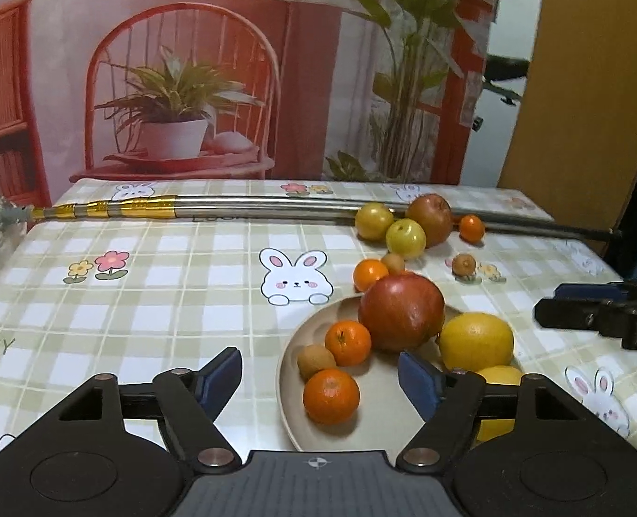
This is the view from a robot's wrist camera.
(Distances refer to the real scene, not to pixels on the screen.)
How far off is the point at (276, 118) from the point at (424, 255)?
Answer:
approximately 0.428 m
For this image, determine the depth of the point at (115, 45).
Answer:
approximately 0.467 m
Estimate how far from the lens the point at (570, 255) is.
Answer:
approximately 0.443 m
